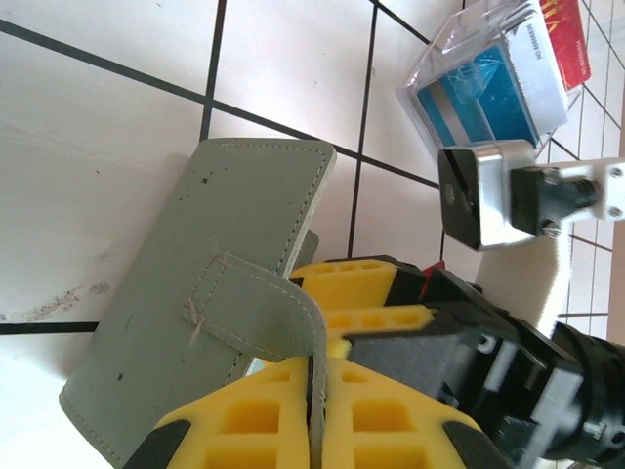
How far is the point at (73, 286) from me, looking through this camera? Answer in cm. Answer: roughly 14.2 centimetres
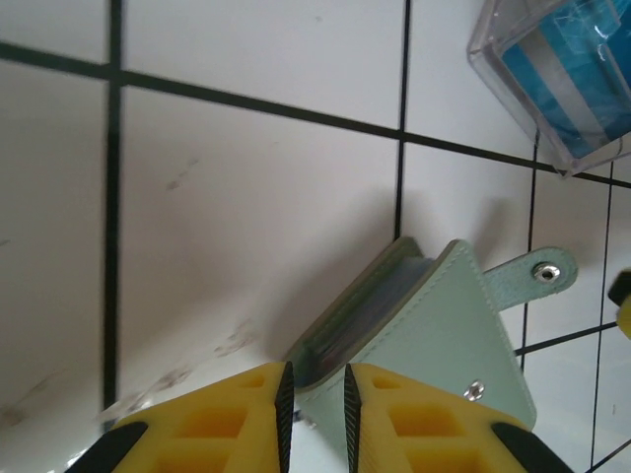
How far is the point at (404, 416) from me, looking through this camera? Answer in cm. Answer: roughly 7.0 centimetres
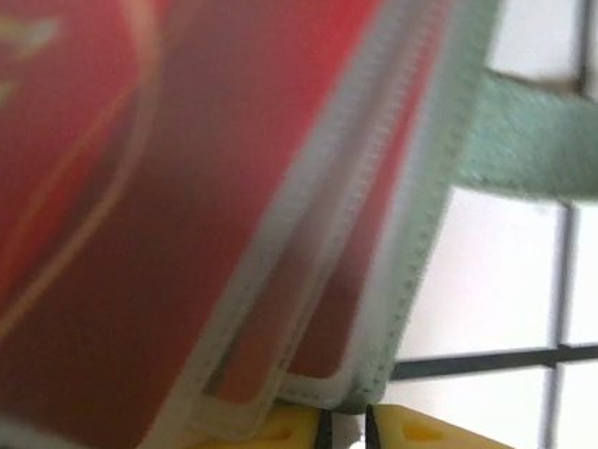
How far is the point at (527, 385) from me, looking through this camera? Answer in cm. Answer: roughly 11.2 centimetres
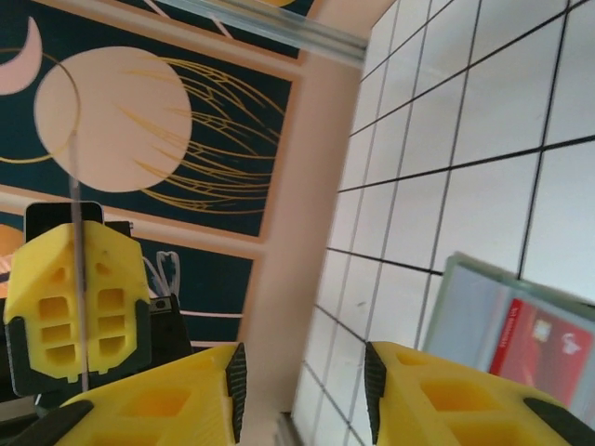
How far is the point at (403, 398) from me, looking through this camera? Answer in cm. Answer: roughly 6.3 centimetres
